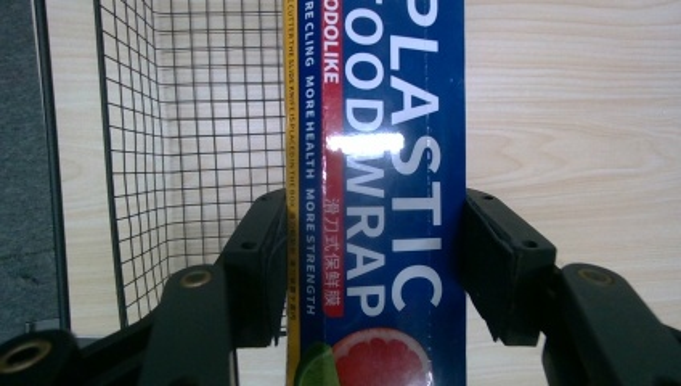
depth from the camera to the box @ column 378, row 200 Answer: roughly 0.084 metres
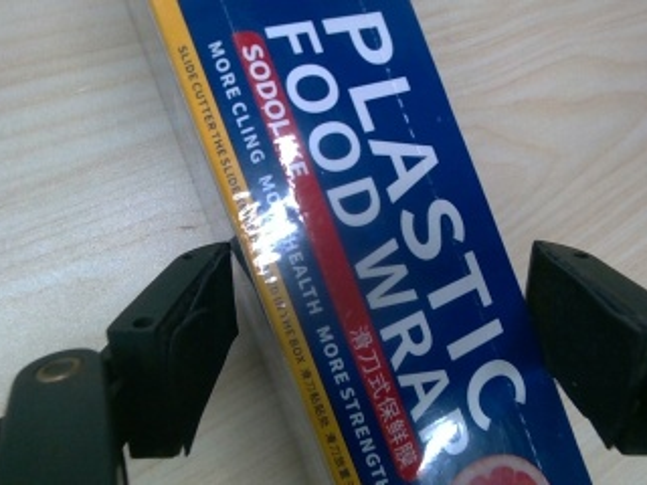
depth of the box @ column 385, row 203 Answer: roughly 0.083 metres
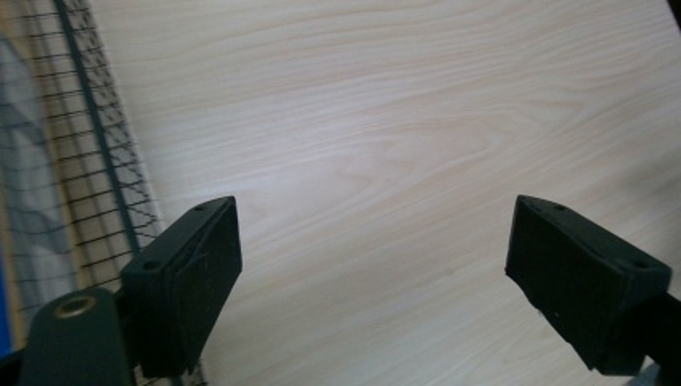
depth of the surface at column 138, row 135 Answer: roughly 0.223 metres
